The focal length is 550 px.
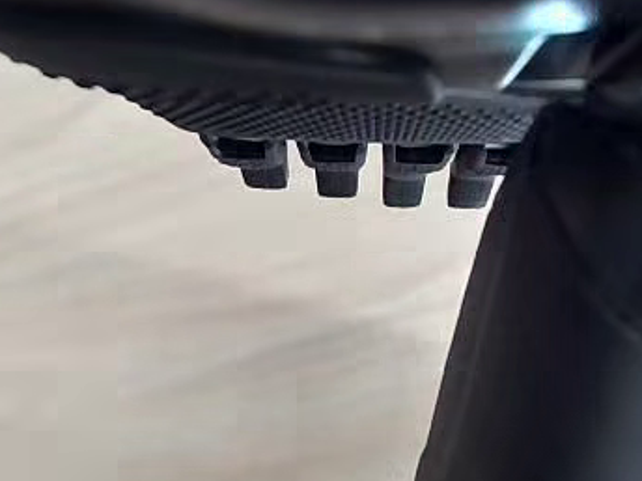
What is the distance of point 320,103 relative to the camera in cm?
6.3

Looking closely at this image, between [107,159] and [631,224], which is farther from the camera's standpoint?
[107,159]

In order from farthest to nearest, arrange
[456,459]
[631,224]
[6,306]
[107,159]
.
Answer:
[6,306], [107,159], [456,459], [631,224]

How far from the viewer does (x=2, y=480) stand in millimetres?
356

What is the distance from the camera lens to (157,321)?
29.7 centimetres

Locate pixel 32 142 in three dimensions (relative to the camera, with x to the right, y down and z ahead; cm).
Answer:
(-12.9, -4.4, 26.8)

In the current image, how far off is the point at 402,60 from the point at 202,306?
0.251 meters

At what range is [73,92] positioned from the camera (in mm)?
256

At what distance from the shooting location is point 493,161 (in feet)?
0.328

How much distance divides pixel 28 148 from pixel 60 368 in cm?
12.1

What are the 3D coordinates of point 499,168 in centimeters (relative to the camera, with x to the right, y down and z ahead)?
(3.7, -1.5, 11.2)

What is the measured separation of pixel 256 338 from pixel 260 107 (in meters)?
0.237

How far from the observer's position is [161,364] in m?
0.307

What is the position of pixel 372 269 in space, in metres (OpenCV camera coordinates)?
(0.025, 0.014, 0.268)

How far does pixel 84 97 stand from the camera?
0.841 ft

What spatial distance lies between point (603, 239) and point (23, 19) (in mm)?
57

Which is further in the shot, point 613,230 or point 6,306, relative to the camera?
point 6,306

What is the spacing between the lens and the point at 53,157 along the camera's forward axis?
0.270 m

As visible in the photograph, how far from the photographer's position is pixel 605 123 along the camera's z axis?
50 mm

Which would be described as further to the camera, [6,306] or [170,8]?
[6,306]

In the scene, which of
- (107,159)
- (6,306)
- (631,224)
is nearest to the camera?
(631,224)

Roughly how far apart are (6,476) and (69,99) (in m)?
0.238

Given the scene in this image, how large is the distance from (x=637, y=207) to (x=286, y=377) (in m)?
0.270
